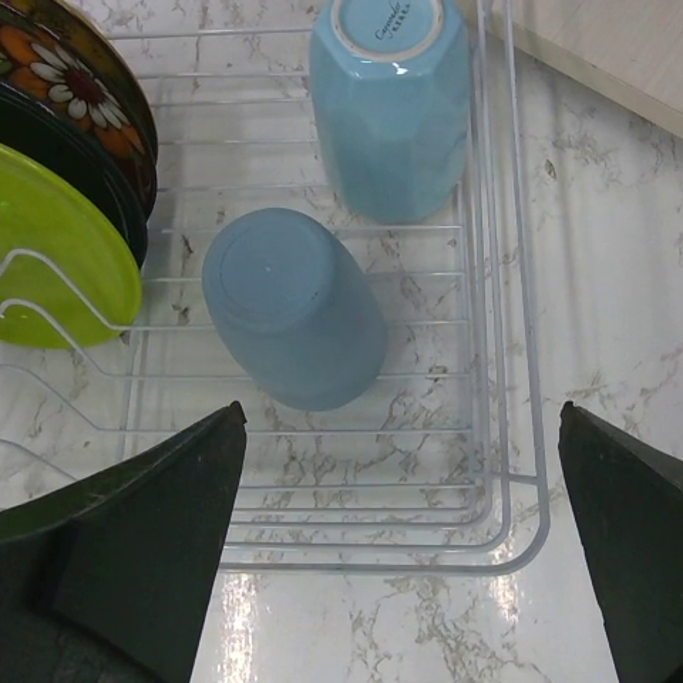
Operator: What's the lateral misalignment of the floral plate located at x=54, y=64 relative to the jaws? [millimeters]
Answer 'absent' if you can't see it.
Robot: left 158
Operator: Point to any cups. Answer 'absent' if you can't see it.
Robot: x=298, y=305
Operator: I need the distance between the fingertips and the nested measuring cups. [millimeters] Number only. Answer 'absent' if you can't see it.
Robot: absent
